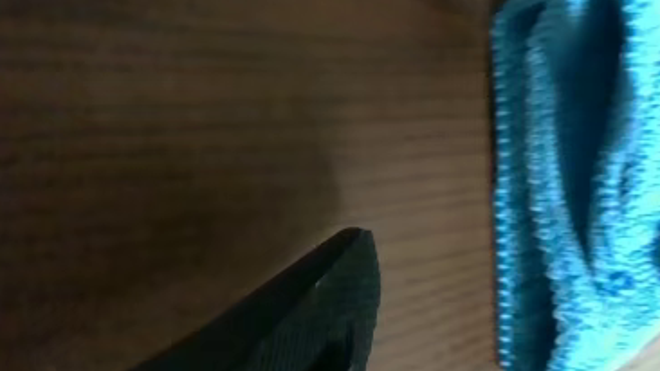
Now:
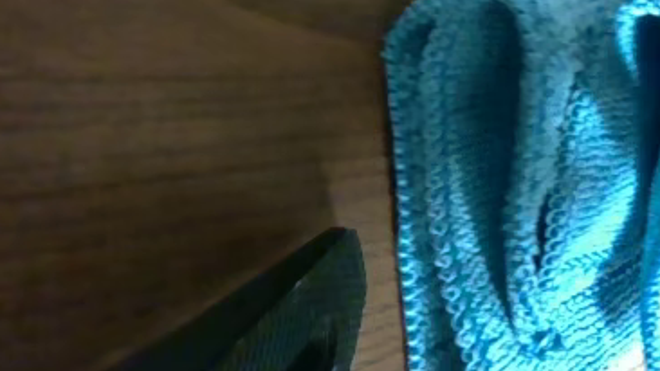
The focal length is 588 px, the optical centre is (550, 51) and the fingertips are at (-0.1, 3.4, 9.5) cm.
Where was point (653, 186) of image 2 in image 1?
out of view
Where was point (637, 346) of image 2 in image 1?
out of view
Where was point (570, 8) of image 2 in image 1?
out of view
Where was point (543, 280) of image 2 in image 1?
[622, 226]
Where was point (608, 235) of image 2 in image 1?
out of view
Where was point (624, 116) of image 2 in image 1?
out of view
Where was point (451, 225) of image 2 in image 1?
[545, 177]
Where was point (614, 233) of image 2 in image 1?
out of view
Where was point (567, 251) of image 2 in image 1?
[641, 204]
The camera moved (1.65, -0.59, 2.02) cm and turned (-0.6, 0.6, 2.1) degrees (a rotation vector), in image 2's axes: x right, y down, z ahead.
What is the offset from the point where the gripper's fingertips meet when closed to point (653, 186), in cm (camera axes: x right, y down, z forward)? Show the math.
Same point in image 1: out of view, so can't triangulate
Depth by eye ≈ 11.1 cm
Right of the camera = (x − centre x) × depth ÷ focal length = (653 − 550) × 11.1 ÷ 588 = 1.9 cm
Down from the camera = (y − centre y) × depth ÷ focal length = (186 − 51) × 11.1 ÷ 588 = 2.5 cm
Offset = (right, down, depth) − fingertips = (1.9, 2.5, 11.1) − (-0.1, 3.4, 9.5) = (2.0, -0.9, 1.6) cm
Between the fingers? no
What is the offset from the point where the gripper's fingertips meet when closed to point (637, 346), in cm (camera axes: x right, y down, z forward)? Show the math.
Same point in image 1: out of view, so can't triangulate
Depth by eye ≈ 12.7 cm
Right of the camera = (x − centre x) × depth ÷ focal length = (637 − 550) × 12.7 ÷ 588 = 1.9 cm
Down from the camera = (y − centre y) × depth ÷ focal length = (346 − 51) × 12.7 ÷ 588 = 6.4 cm
Offset = (right, down, depth) − fingertips = (1.9, 6.4, 12.7) − (-0.1, 3.4, 9.5) = (2.0, 3.0, 3.2) cm
Between the fingers? no
